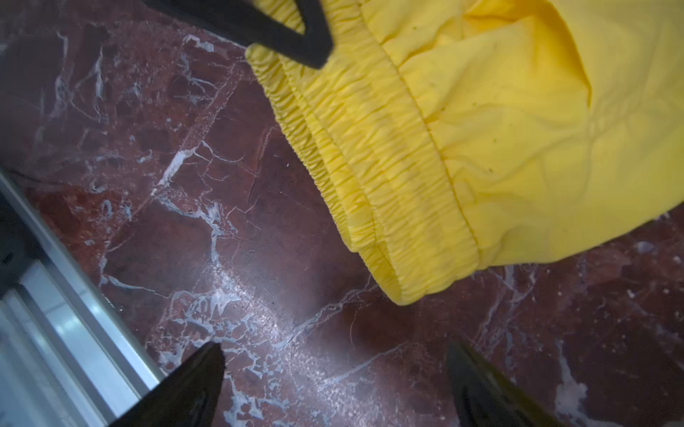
In the left-right direction, how far is the waistband seen at 389,166 from the fingers?
Answer:
right: 2.5 cm
Teleop question: on the wrist feed, do I drive up or down to aim at the waistband seen at 389,166?
Answer:
up
If the gripper moves 8 cm in the direction it points, is it still short of the waistband seen at 389,166, or not? Return a boolean.
Answer:
false
